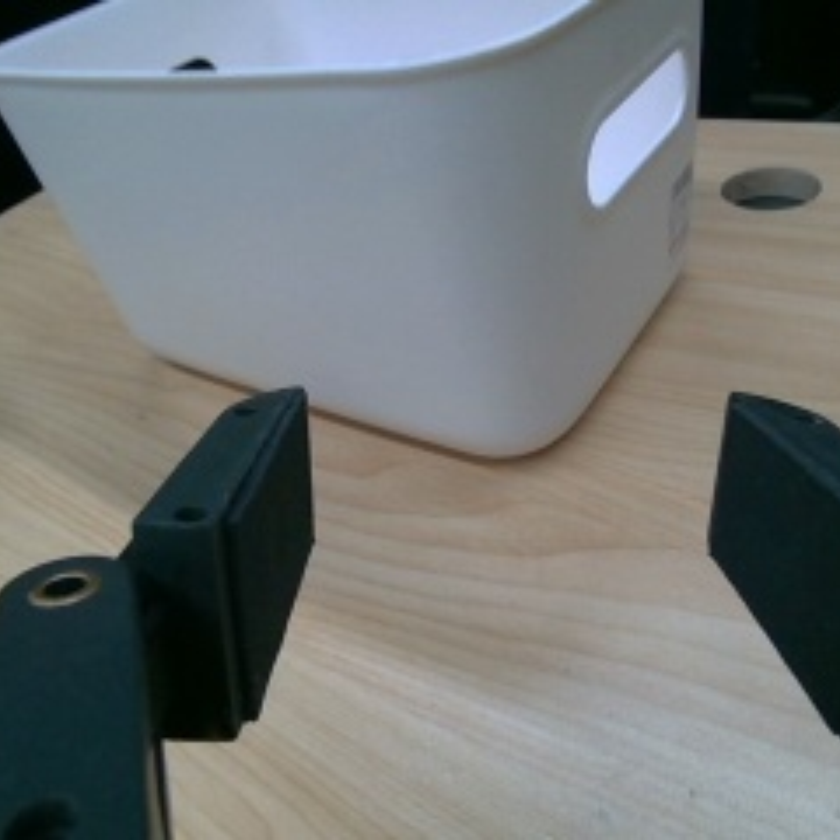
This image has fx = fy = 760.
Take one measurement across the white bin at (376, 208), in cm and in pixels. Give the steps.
True size ≈ 25.8 cm
Edges: (71, 227), (687, 227)
Size in the image = 687 - 71 = 616 px
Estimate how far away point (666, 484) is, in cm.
26.3
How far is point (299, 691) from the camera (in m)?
0.230
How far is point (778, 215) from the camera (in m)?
0.379
